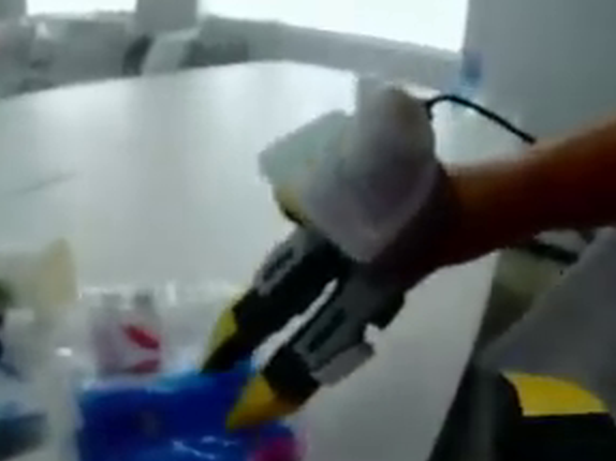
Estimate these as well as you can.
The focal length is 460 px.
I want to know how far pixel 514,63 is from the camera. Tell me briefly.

I'd say 80.8in.

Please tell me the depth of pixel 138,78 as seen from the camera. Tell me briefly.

It's 53.4in away.

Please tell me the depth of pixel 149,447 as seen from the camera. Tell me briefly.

About 9.2in.

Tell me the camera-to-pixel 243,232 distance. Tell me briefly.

Maybe 20.6in.

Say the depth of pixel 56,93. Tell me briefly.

Pixel 56,93 sits about 42.2in away.

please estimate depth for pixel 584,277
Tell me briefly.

11.2in.

